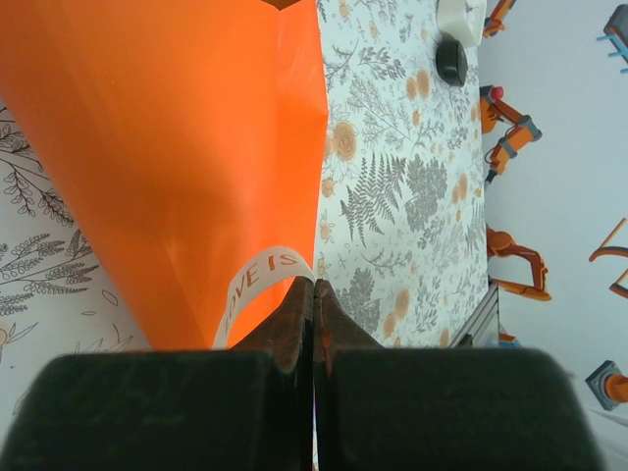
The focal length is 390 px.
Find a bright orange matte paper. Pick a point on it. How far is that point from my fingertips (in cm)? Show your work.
Where the fingertips would meet: at (313, 284), depth ≈ 14.9 cm
Bright orange matte paper: at (171, 117), depth ≈ 14.3 cm
Forward = object depth - fingertip depth = 14.3 - 14.9 = -0.6 cm
Right of the fingertips ≈ -5.3 cm
Down from the fingertips ≈ -6.3 cm
Straight-line distance = sqrt(forward^2 + right^2 + down^2) = sqrt((-0.6)^2 + (-5.3)^2 + (-6.3)^2) = 8.3 cm
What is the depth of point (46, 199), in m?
0.197
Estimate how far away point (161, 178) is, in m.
0.151
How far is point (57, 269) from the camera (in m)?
0.202
